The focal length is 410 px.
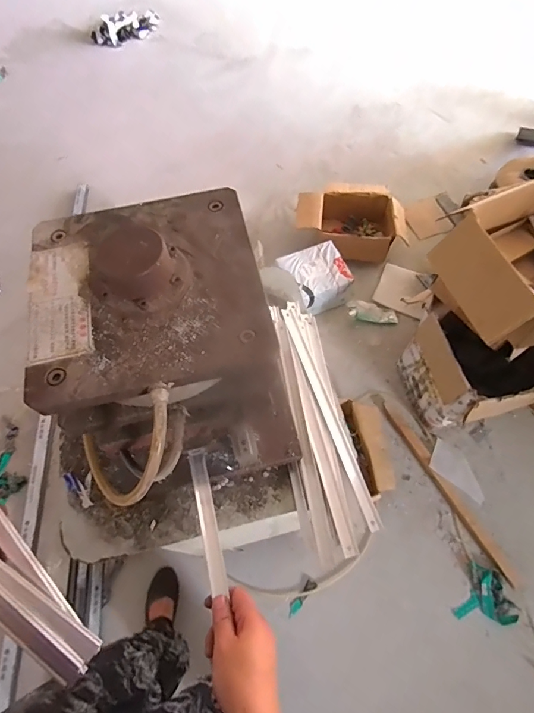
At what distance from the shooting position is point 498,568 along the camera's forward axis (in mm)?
1294

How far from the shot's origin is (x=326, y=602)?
1289mm

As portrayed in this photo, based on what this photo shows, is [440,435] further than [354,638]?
Yes

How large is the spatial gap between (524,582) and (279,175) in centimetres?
199.9

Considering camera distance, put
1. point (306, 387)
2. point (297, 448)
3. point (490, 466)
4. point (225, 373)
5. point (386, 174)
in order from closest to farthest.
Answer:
1. point (225, 373)
2. point (297, 448)
3. point (306, 387)
4. point (490, 466)
5. point (386, 174)

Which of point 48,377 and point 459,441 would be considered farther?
point 459,441

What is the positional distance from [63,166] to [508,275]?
2001mm

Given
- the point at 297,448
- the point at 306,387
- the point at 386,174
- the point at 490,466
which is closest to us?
the point at 297,448

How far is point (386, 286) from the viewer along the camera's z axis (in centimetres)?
179.6

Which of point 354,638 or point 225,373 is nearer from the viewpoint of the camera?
point 225,373

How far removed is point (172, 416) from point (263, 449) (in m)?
0.18

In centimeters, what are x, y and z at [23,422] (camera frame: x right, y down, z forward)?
(-91.4, 24.9, 154.6)

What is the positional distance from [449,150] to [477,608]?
209.2cm

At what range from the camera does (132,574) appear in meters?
1.30

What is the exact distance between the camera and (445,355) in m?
1.30

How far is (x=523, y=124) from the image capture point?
214.6 centimetres

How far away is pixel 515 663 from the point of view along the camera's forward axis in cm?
116.7

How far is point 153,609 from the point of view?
4.017ft

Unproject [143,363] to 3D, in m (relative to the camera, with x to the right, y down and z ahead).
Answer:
(-0.109, 0.007, 0.362)

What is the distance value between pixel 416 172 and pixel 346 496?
2.03 metres

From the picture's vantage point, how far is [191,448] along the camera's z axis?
52.2 cm

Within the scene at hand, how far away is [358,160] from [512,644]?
6.878 feet

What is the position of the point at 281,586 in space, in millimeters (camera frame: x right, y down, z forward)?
(45, 712, 1275)
